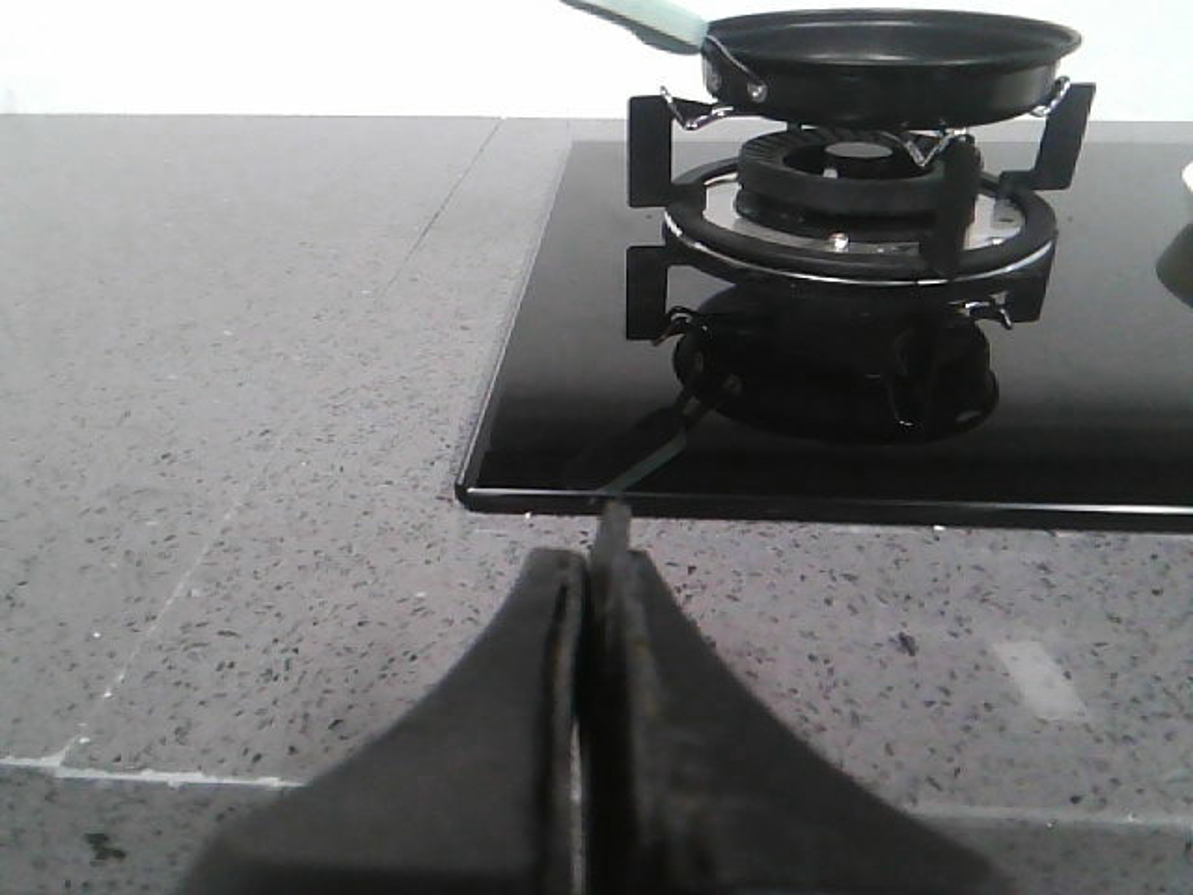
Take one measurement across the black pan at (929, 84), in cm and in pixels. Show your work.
Actual size ≈ 13.4 cm
Opposite edges: (705, 69), (1055, 69)
Size in pixels = 1055 − 705 = 350 px
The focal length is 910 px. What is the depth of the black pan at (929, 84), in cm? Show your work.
Distance = focal length × actual size ÷ size in pixels = 910 × 13.4 ÷ 350 = 34.8 cm
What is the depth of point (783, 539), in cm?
23.1
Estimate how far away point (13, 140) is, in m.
0.626
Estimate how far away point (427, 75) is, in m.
0.680
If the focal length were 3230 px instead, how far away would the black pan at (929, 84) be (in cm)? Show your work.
Distance = focal length × actual size ÷ size in pixels = 3230 × 13.4 ÷ 350 = 123.7 cm
